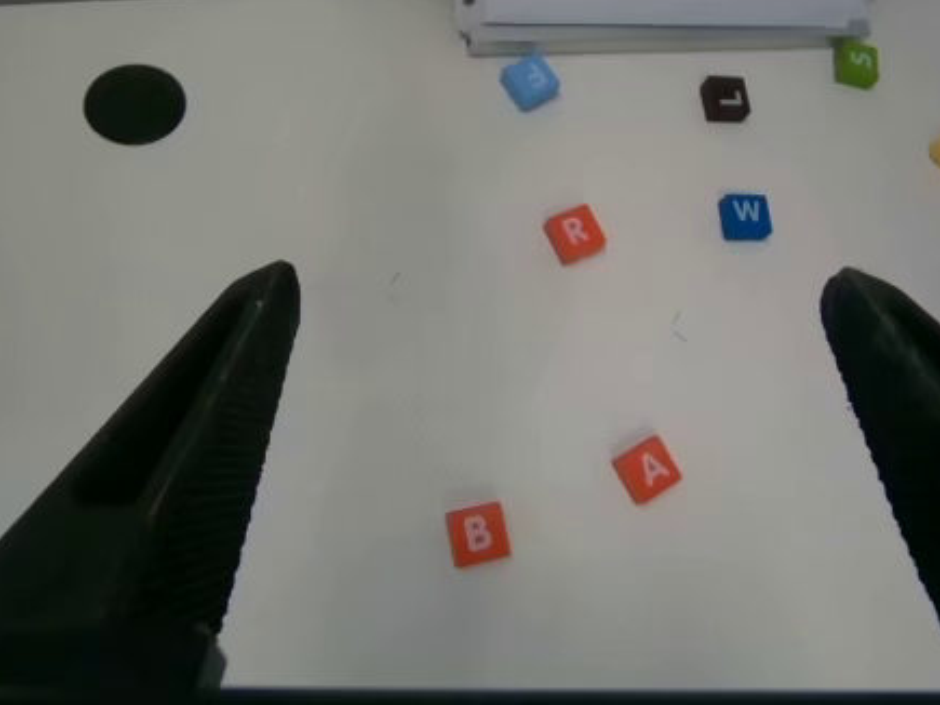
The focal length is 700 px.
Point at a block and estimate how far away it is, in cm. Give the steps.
Position in the image: (647, 468)
Opposite edges: (625, 483), (669, 457)
Span in pixels = √((669 − 625)² + (483 − 457)²) = 51 px
Real span ≈ 3.1 cm
Depth = focal length × real span ÷ span in pixels = 700 × 3.1 ÷ 51 = 42.5 cm
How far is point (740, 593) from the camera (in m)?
0.410
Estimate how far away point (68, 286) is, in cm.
39.0
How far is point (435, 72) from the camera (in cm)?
48.1
